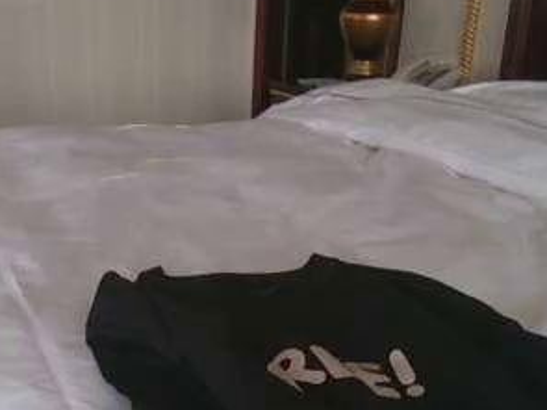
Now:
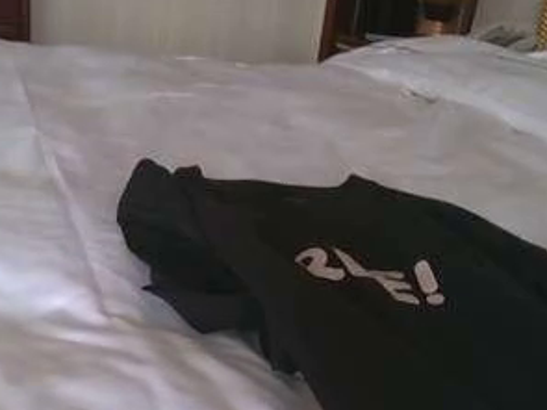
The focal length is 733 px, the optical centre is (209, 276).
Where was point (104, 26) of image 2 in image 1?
[38, 91]
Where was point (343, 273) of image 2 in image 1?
[324, 375]
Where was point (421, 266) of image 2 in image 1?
[396, 355]
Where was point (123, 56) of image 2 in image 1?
[64, 136]
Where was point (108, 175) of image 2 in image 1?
[69, 284]
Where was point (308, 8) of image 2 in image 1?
[237, 54]
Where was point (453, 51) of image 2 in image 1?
[387, 96]
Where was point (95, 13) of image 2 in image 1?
[27, 80]
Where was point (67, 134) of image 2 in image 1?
[20, 239]
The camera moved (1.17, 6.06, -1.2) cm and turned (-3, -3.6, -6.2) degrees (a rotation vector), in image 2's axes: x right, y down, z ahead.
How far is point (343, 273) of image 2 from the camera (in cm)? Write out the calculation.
Match in image 1: (324, 375)
Lens distortion: small
Without the rotation = (324, 375) rotated by (3, 3.6, 6.2) degrees = (361, 352)
Shift in y = 352 - 273 = 79 px
Pixels from centre = 352 - 276 = 76 px
Depth = (focal length × move down - pixels from centre × move ahead) / shift = (733 × 6.06 - 76 × (-1.2)) / 79 = (4441.98 - (-91.2)) / 79 = 4533.18 / 79 = 57.4 cm
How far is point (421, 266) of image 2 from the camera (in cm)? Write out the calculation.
Match in image 1: (396, 355)
Lens distortion: small
Without the rotation = (396, 355) rotated by (3, 3.6, 6.2) degrees = (437, 340)
Shift in y = 340 - 266 = 74 px
Pixels from centre = 340 - 276 = 64 px
Depth = (focal length × move down - pixels from centre × move ahead) / shift = (733 × 6.06 - 64 × (-1.2)) / 74 = (4441.98 - (-76.8)) / 74 = 4518.78 / 74 = 61.1 cm
